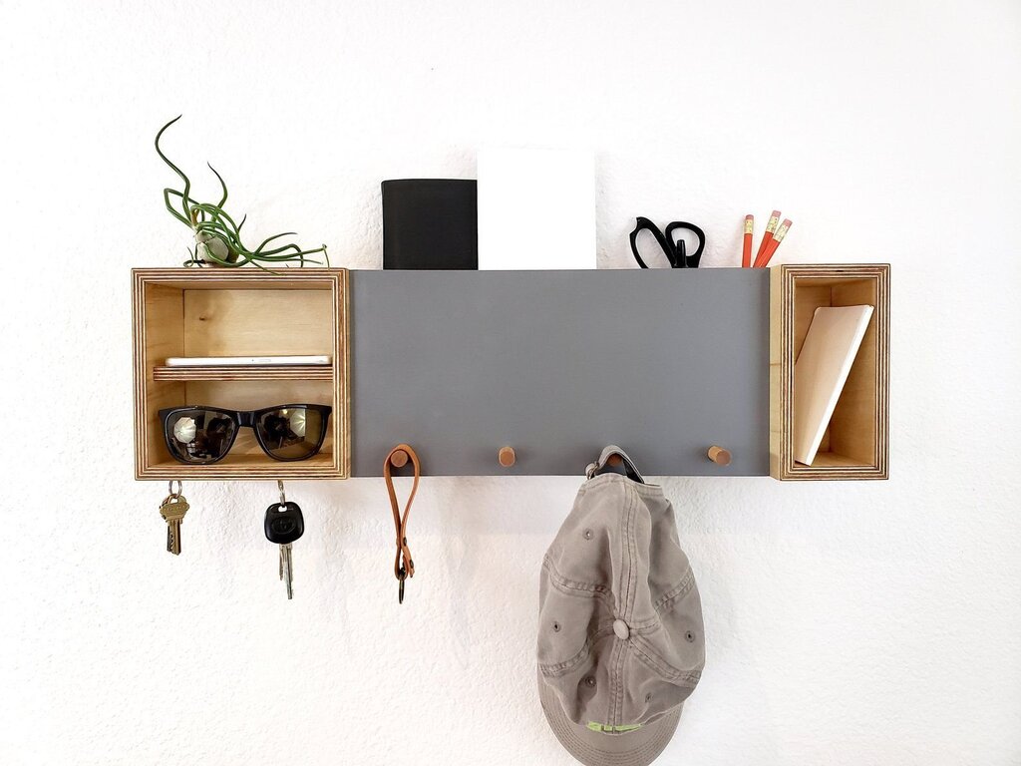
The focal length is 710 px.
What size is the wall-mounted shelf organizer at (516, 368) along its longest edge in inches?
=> 24.5
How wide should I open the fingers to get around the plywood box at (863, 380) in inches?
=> 3.8
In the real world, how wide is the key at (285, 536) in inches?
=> 1.3
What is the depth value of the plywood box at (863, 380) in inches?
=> 23.4
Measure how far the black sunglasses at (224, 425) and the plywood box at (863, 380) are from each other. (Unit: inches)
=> 21.2
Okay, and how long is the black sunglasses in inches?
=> 5.4
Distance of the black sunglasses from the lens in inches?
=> 23.7
